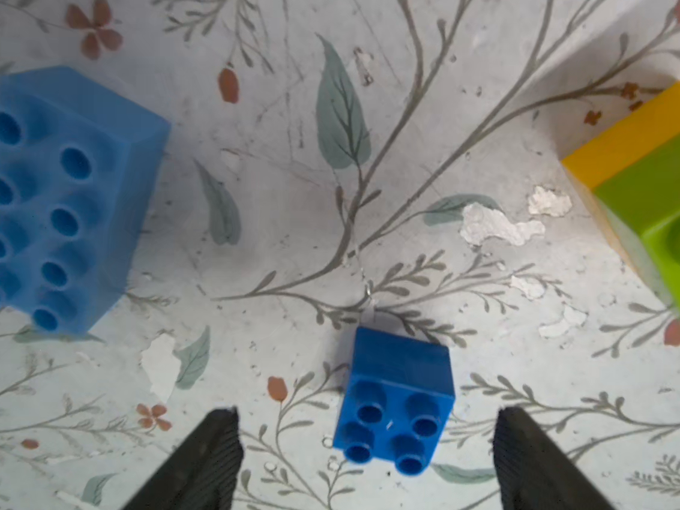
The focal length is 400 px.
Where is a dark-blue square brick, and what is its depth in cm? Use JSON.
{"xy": [395, 405], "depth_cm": 11.8}
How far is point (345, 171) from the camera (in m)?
0.108
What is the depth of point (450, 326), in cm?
12.4
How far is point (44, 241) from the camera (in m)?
0.105
